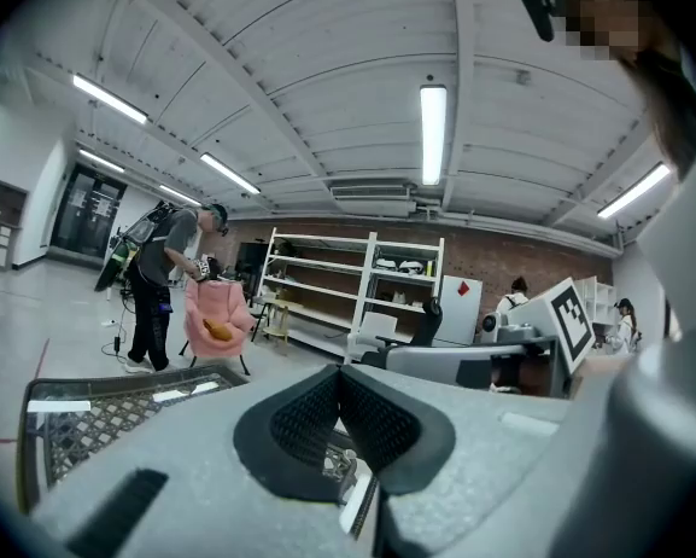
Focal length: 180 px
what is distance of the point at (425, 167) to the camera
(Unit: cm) Estimated at 176.0 centimeters.
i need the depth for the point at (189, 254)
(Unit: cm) Approximately 472.7 centimeters.
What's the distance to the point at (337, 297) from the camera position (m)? I'd say 3.424 meters.
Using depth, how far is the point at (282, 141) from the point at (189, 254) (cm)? Somewhere around 505.1 centimeters.
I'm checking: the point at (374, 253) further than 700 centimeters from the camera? No
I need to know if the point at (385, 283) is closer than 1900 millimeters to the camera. No
